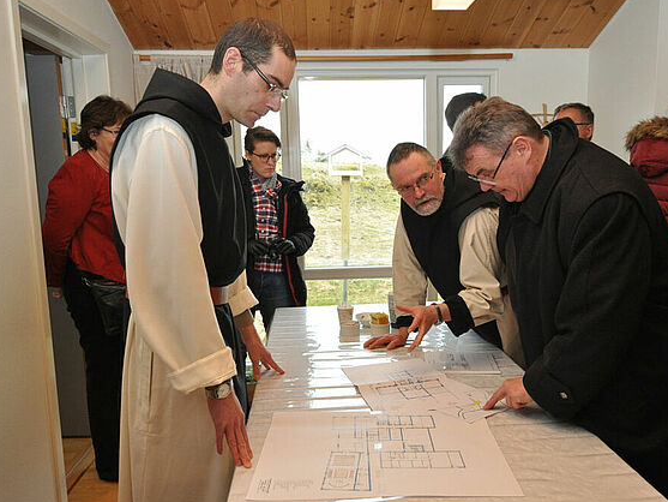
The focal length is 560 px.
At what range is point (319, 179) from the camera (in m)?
4.21

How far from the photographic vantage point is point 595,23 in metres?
3.81

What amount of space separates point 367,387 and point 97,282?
1.47m

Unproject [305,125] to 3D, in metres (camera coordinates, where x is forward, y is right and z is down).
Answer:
(4.15, -0.21, -0.93)

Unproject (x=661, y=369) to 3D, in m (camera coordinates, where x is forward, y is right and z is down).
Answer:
(1.23, 0.74, 0.27)

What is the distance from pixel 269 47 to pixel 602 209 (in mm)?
835

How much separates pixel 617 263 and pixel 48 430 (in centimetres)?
210

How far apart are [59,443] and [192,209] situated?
62.1 inches

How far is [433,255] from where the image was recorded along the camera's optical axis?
6.73 feet

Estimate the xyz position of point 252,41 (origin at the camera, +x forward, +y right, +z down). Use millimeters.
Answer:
(1311, -191, -491)

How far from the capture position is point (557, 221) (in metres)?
1.29

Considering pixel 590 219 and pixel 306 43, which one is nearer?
pixel 590 219

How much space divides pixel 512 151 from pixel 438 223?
65 centimetres

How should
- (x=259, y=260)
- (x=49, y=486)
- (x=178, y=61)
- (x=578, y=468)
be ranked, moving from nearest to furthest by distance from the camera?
(x=578, y=468) < (x=49, y=486) < (x=259, y=260) < (x=178, y=61)

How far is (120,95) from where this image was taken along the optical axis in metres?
3.50

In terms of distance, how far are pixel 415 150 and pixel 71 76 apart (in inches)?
85.4

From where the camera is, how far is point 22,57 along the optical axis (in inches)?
81.3

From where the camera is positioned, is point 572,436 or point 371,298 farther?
point 371,298

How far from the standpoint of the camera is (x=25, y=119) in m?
2.06

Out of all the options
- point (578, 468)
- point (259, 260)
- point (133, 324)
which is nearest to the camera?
point (578, 468)

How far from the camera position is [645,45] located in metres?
3.43

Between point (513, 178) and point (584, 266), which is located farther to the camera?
point (513, 178)

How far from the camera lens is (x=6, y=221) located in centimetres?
194
